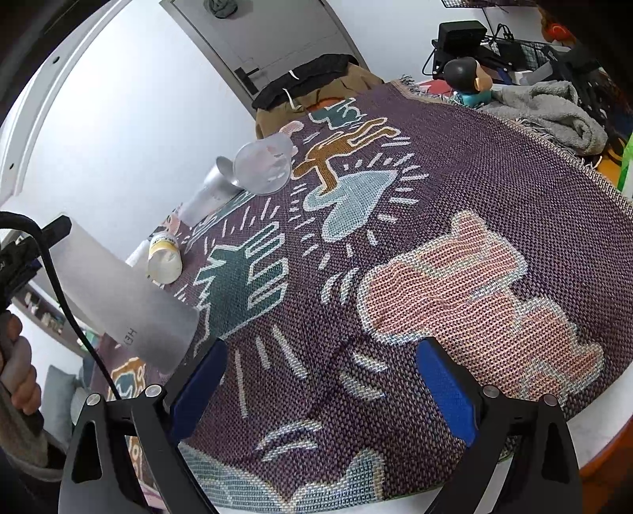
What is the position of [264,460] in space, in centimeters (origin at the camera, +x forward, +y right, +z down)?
(12.3, -3.7, 12.4)

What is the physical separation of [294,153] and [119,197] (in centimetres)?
202.6

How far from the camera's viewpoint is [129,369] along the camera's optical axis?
11.06 inches

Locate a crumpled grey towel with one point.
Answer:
(554, 115)

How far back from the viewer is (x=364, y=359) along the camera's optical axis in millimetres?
138

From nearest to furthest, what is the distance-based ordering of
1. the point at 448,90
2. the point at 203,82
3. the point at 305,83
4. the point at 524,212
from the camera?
the point at 524,212
the point at 448,90
the point at 305,83
the point at 203,82

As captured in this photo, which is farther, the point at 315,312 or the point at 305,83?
the point at 305,83

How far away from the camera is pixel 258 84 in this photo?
124.1 centimetres

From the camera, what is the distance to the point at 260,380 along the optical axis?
16.6 centimetres

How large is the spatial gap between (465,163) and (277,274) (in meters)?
0.210

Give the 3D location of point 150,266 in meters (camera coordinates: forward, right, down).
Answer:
(0.325, -0.274, -0.008)

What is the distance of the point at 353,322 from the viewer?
153 mm

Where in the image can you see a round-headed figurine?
(468, 79)

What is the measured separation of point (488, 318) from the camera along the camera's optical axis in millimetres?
110

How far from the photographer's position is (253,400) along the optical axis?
0.157m

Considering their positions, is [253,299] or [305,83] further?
[305,83]

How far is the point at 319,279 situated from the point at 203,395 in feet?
0.419

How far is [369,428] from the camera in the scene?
4.35 inches

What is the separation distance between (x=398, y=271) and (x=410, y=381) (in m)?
0.069
